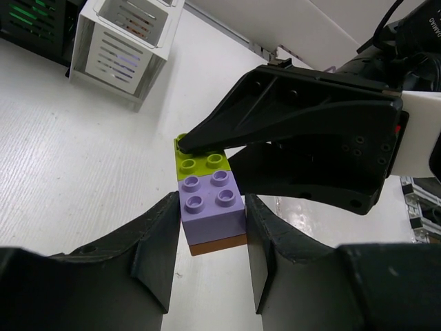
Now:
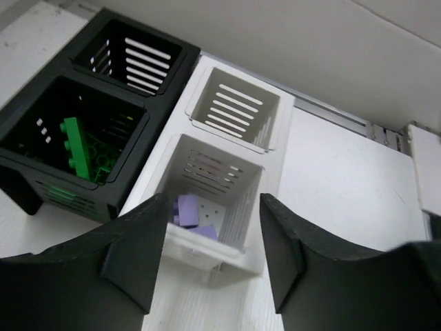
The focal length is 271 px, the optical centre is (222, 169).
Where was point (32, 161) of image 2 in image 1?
out of view
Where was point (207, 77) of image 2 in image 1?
out of view
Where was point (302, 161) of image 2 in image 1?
[200, 52]
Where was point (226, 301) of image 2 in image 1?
[145, 120]
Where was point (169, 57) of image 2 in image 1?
out of view
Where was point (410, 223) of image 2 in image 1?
hidden
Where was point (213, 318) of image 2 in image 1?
[137, 127]
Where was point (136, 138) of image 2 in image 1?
out of view
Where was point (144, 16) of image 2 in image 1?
out of view
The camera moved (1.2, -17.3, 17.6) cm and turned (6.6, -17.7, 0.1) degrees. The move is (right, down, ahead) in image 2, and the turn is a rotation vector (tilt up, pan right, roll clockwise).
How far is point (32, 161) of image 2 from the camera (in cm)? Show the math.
Match in image 1: out of view, so can't triangulate
Depth ≈ 17.9 cm
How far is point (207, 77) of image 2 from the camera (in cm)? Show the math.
Match in image 1: out of view, so can't triangulate
Depth ≈ 26.2 cm
